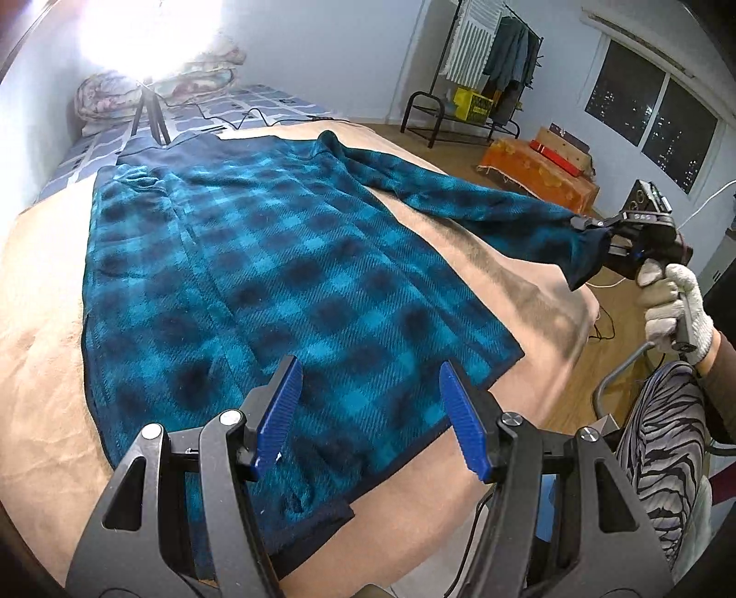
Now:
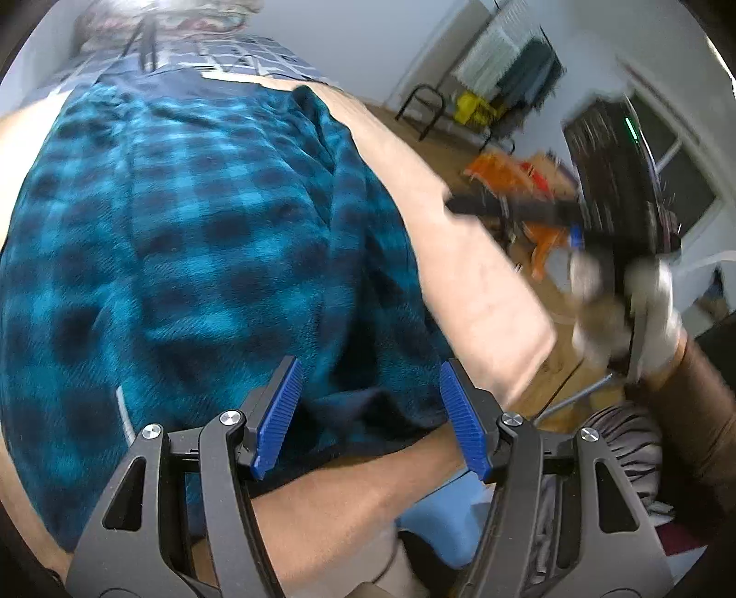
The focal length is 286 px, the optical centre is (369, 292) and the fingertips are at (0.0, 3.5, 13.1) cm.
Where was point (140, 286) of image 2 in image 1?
[244, 334]
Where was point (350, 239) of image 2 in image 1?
[406, 260]
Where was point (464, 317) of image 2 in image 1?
[514, 304]
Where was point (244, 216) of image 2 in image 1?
[313, 260]
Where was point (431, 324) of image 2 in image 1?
[488, 315]
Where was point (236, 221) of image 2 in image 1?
[307, 265]
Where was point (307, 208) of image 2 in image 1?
[363, 241]
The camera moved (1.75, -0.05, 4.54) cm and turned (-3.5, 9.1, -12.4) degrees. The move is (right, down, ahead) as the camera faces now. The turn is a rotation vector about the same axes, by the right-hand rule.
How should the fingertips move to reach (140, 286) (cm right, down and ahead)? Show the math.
Same point in image 1: (244, 334)
Lens distortion: too large to triangulate
Depth ≈ 14.4 cm
Right of the camera ≈ -15.2 cm
Down from the camera ≈ -0.4 cm
Offset = (right, down, depth) − fingertips = (-15.2, -0.4, 14.4) − (0.0, 3.5, 13.1) = (-15.2, -3.9, 1.3) cm
If I closed now, would that point be between the fingertips? no
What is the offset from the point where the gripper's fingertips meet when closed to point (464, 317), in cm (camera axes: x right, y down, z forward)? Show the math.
Same point in image 1: (514, 304)
Lens distortion: small
Without the rotation = (514, 304) rotated by (3.5, -9.1, 12.4) degrees = (457, 311)
Parallax in x = 457 − 464 = -7 px, too small to triangulate
Depth ≈ 31.5 cm
Right of the camera ≈ 10.9 cm
Down from the camera ≈ 2.9 cm
Offset = (right, down, depth) − fingertips = (10.9, 2.9, 31.5) − (0.0, 3.5, 13.1) = (10.9, -0.6, 18.4) cm
If I closed now, would that point be between the fingertips? no
